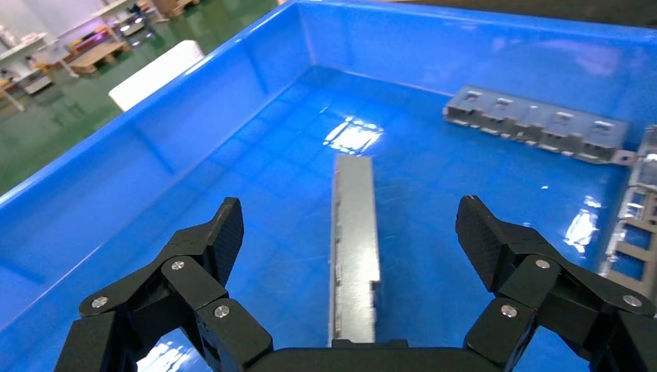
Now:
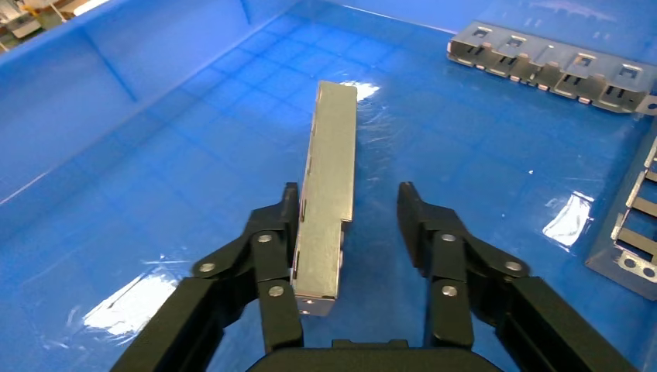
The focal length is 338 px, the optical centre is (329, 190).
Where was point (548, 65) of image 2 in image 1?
[532, 126]
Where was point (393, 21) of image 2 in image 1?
[393, 85]
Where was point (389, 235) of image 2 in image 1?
[411, 287]
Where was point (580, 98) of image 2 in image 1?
[563, 152]
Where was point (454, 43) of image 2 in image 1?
[449, 108]
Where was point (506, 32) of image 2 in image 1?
[494, 95]
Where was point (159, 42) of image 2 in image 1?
[192, 122]
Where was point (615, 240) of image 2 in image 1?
hidden
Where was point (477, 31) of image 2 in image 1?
[469, 95]
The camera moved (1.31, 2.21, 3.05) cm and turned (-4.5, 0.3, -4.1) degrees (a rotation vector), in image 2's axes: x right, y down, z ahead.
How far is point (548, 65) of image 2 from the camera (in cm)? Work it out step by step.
Same point in image 1: (532, 126)
Lens distortion: small
Corrected for the turn = (532, 126) rotated by (4.5, -0.3, 4.1) degrees = (538, 113)
Disparity in y = 113 - 65 = 48 px
Pixels from centre = 113 - 190 = -77 px
Depth = (focal length * move down - pixels from centre * move ahead) / disparity = (338 * 2.21 - (-77) * 3.05) / 48 = (746.98 - (-234.85)) / 48 = 981.83 / 48 = 20.5 cm
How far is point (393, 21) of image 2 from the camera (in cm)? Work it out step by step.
Same point in image 1: (393, 85)
Lens distortion: small
Corrected for the turn = (393, 85) rotated by (4.5, -0.3, 4.1) degrees = (401, 60)
Disparity in y = 60 - 21 = 39 px
Pixels from centre = 60 - 190 = -130 px
Depth = (focal length * move down - pixels from centre * move ahead) / disparity = (338 * 2.21 - (-130) * 3.05) / 39 = (746.98 - (-396.5)) / 39 = 1143.48 / 39 = 29.3 cm
